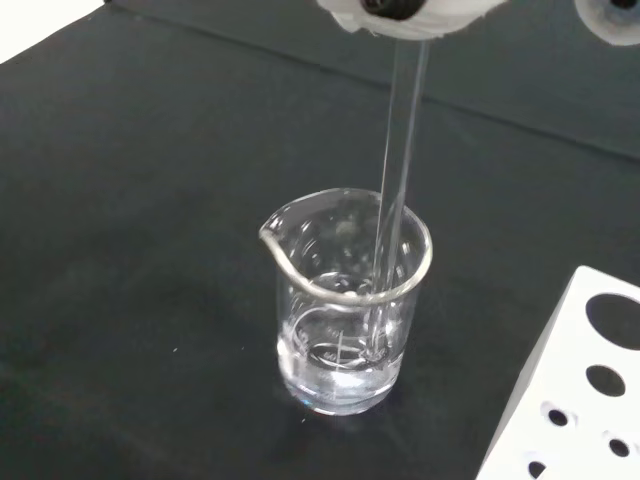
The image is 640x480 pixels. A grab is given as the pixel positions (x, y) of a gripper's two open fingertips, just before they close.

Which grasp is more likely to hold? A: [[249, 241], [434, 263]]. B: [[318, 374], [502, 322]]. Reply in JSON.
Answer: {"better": "A", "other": "slips"}

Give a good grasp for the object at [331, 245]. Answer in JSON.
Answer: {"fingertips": [[243, 267], [436, 289]]}

